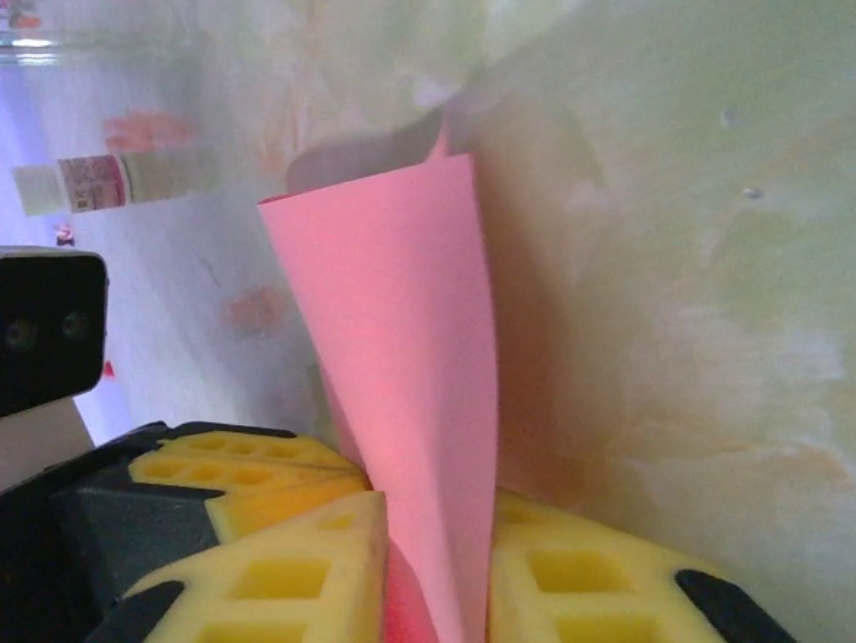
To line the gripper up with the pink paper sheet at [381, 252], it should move one centimetre to the left and four centimetres up.
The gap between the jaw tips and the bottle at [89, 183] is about twenty-eight centimetres.
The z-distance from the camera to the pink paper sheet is ten centimetres.
